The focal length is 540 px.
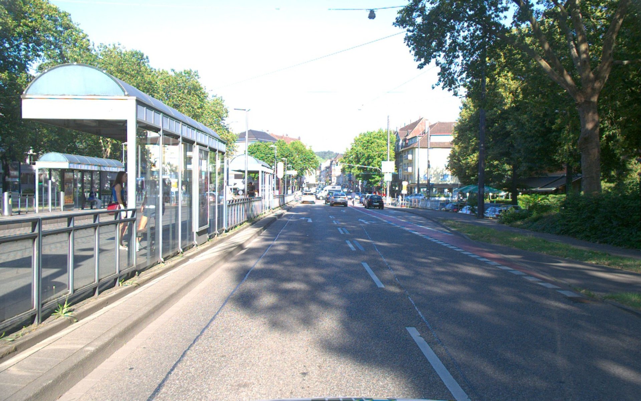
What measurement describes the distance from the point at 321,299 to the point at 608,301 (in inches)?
174

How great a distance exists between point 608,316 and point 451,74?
1987 cm

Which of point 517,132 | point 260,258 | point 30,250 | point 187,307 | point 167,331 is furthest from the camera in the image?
point 517,132

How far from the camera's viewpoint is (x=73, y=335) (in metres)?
5.14

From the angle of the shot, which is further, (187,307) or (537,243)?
(537,243)

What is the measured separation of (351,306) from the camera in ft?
24.3

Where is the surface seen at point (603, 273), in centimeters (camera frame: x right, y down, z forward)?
(548, 143, 1063)

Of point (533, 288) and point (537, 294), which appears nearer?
point (537, 294)

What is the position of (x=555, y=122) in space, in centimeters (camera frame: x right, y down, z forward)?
(1058, -330, 2485)

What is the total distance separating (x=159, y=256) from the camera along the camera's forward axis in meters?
9.30

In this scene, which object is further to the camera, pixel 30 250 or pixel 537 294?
pixel 537 294

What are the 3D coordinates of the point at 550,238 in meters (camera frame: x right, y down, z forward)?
(7.35, 1.28, 17.67)

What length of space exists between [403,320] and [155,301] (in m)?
3.09

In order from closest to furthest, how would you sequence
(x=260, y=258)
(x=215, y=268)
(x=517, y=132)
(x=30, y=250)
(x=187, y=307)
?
(x=30, y=250)
(x=187, y=307)
(x=215, y=268)
(x=260, y=258)
(x=517, y=132)

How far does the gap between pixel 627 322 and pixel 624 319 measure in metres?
0.16

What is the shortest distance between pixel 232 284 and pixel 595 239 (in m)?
13.5

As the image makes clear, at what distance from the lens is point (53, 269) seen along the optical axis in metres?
8.36

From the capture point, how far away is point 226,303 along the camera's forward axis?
24.5ft

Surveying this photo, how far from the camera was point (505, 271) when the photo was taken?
11074mm

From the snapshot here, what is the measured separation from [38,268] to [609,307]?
736cm

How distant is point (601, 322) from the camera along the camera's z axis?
21.9ft

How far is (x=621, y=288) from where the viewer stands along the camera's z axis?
29.3ft

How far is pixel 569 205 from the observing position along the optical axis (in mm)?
20269
